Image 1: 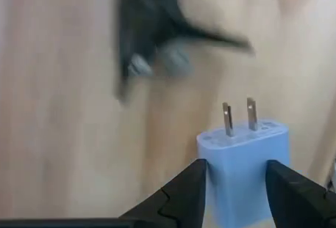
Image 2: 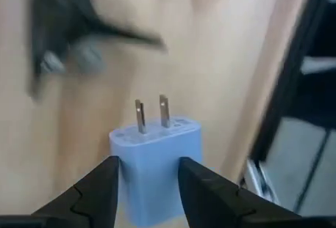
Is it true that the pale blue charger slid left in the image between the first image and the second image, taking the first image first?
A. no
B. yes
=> B. yes
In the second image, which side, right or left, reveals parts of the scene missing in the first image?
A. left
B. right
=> B. right
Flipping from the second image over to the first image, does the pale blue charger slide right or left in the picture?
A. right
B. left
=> A. right
